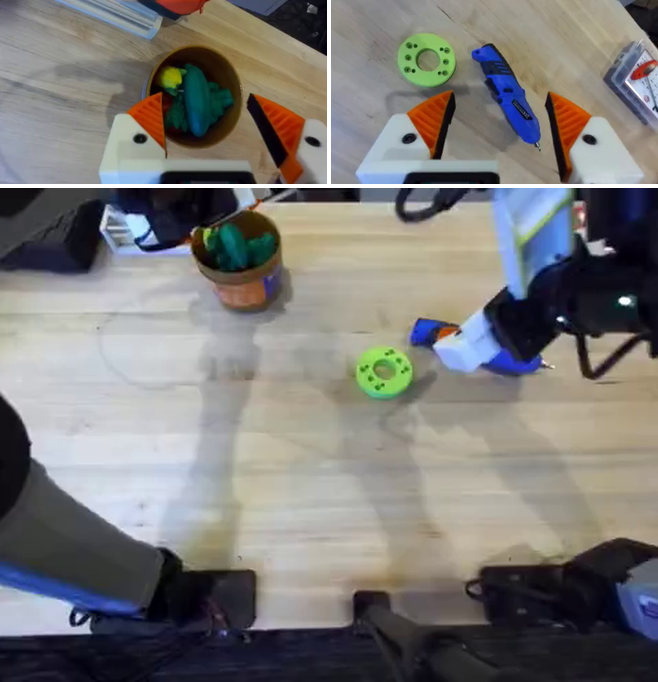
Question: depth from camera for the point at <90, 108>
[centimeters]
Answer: It's roughly 29.4 cm from the lens.

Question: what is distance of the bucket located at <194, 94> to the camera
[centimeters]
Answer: It's 23.1 cm away.

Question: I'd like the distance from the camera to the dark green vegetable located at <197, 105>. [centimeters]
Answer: Looks like 22.9 cm.

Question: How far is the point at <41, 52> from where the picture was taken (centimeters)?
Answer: It's 27.4 cm away.

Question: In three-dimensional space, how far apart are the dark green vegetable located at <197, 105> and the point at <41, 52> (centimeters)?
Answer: About 23.7 cm.

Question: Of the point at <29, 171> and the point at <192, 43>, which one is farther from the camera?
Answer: My answer is the point at <192, 43>.

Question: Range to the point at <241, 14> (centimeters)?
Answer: The camera is 38.7 cm from the point at <241, 14>.

